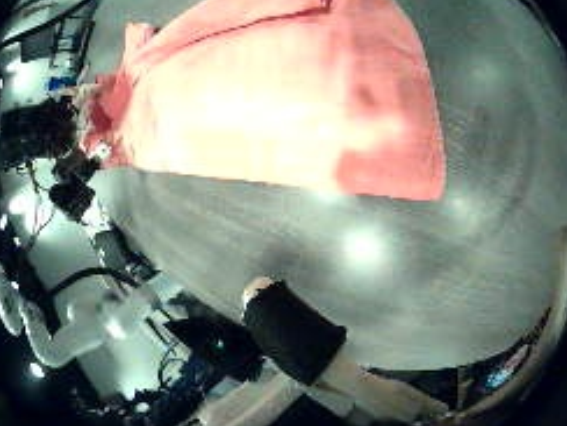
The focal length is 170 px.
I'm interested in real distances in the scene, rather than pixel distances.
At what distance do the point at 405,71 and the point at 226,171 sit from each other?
202 millimetres

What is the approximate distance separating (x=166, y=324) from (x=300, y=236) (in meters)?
0.65

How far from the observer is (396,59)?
0.09 metres

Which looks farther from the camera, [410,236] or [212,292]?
[212,292]

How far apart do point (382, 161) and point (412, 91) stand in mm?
64

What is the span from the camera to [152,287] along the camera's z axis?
463 mm

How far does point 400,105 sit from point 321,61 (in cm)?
7.6

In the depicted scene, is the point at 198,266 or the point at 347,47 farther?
the point at 198,266

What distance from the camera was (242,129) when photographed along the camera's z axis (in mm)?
162

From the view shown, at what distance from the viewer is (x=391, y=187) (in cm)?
13.7

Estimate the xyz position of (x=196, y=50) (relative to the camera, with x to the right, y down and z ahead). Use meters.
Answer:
(-0.104, -0.192, 0.139)

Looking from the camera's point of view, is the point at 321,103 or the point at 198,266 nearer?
the point at 321,103

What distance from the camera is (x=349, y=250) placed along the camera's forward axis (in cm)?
17.8

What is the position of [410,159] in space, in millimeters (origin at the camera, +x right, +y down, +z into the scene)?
(105, -41, 122)

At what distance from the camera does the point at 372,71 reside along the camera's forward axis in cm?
10.4

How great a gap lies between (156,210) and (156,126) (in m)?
0.17

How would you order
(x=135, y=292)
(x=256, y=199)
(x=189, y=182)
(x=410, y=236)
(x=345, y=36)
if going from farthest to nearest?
(x=135, y=292) → (x=189, y=182) → (x=256, y=199) → (x=410, y=236) → (x=345, y=36)

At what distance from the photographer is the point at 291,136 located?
0.15 m

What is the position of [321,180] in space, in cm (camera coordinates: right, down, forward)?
(3.5, -2.9, 15.7)

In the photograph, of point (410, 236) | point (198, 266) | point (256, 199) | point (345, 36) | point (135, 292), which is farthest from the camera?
point (135, 292)

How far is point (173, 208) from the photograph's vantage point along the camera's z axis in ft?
0.91

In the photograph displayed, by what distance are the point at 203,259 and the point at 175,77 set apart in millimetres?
294

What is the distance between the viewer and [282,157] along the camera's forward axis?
160 millimetres
